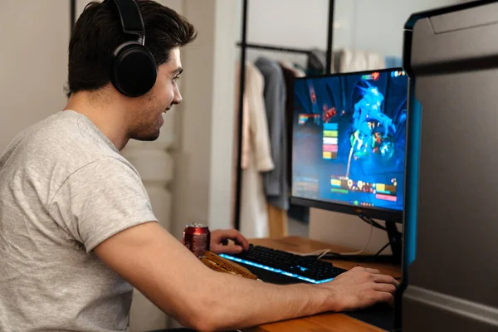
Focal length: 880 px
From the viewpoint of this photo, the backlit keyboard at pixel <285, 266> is 6.3 feet away.
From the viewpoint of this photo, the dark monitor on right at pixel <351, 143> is 6.8 feet away.
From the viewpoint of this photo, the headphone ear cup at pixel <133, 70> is 5.5 feet away.
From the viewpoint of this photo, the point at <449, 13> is 4.3 feet away.
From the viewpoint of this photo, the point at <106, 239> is 5.0 feet away.
